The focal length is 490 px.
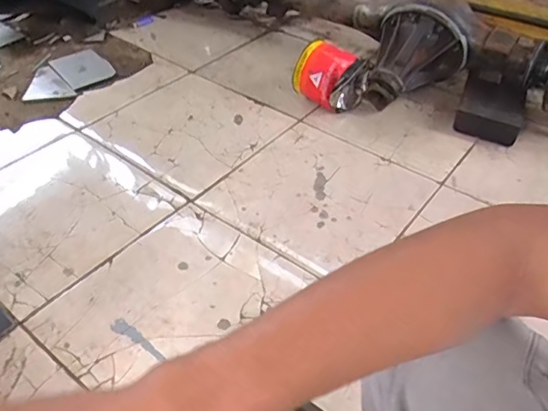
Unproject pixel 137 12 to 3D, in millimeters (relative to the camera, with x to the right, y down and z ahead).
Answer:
(-476, -676, 1715)

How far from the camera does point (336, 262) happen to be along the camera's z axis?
96.6cm

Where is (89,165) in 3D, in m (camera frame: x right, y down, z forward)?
(-0.425, -0.092, 1.129)

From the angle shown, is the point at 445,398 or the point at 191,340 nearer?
the point at 445,398

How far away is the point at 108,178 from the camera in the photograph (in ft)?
3.63

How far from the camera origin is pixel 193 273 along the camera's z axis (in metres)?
0.92

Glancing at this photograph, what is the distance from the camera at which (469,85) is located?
132.2 centimetres

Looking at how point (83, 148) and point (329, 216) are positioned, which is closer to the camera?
point (329, 216)

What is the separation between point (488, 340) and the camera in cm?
31.3

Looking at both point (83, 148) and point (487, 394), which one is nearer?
point (487, 394)

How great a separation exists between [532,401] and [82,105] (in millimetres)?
1279

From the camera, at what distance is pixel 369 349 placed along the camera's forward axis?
271 mm

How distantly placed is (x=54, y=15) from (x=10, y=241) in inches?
37.54

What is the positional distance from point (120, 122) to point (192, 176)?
0.29m

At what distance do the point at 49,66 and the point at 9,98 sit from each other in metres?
0.18

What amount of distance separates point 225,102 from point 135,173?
360 mm

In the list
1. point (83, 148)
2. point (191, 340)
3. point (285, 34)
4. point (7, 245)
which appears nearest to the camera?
point (191, 340)

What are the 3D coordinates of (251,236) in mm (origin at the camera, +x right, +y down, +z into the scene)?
(-46, 63, 1002)

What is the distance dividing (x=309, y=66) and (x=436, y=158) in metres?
0.40

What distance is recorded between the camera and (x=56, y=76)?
1.40 meters

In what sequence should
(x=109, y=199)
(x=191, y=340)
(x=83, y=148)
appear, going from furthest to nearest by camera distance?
(x=83, y=148), (x=109, y=199), (x=191, y=340)

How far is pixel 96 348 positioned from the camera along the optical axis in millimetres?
804

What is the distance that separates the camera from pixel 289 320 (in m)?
0.26
